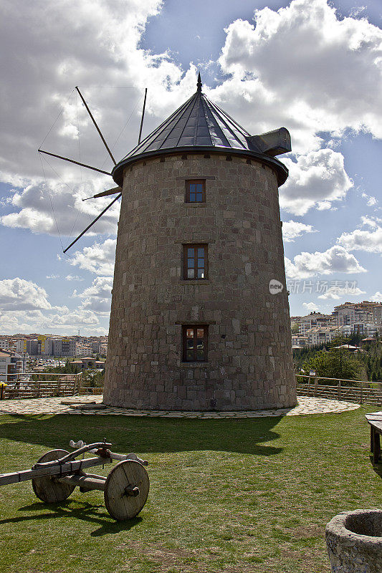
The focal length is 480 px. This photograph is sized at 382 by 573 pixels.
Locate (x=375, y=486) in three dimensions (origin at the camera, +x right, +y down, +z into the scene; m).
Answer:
(2.68, 2.92, 7.06)

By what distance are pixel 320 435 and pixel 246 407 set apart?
4.63 m

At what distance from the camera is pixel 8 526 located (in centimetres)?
537

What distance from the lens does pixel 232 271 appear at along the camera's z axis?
54.3 feet

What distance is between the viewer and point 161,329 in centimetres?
1634

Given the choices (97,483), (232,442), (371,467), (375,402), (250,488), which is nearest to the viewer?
(97,483)

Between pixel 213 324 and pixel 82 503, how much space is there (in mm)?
10252

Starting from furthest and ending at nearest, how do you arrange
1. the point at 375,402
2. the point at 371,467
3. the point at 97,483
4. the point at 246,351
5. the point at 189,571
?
1. the point at 375,402
2. the point at 246,351
3. the point at 371,467
4. the point at 97,483
5. the point at 189,571

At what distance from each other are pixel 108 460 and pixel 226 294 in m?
10.5

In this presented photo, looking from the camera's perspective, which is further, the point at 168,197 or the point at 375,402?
the point at 375,402

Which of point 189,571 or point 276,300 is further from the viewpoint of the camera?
point 276,300

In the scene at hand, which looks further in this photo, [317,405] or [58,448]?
[317,405]

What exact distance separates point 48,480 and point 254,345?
11.0m

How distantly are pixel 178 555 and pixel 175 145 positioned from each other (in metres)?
14.9

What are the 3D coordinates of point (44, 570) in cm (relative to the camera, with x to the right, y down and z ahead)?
(-130, 254, 432)

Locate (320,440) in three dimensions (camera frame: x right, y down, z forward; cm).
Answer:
(286, 339, 1070)

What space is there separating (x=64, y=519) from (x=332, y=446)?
245 inches

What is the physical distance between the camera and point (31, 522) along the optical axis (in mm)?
5480

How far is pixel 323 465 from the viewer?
8.41 meters

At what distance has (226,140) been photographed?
17609 millimetres

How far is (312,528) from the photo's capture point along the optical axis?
5.38m

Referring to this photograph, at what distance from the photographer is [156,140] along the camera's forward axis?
18438mm

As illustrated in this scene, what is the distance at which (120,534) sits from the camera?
517 centimetres
